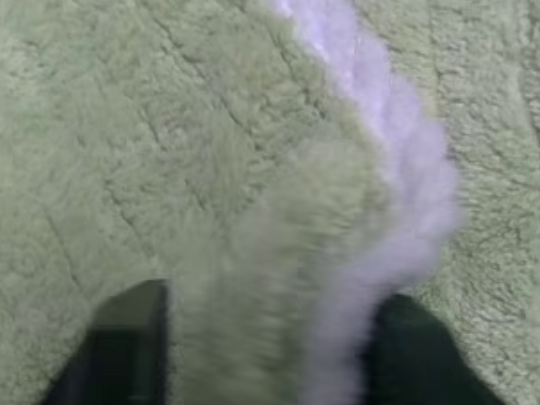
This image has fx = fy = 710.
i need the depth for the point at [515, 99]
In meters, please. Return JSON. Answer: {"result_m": 0.096}
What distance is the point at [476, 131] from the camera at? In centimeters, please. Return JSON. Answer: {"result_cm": 9.6}
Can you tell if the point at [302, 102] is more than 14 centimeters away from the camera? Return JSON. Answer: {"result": false}
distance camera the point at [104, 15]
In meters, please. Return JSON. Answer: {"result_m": 0.118}
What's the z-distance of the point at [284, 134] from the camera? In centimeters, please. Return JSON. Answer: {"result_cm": 10.2}
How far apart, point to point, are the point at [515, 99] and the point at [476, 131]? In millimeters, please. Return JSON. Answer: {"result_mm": 6}
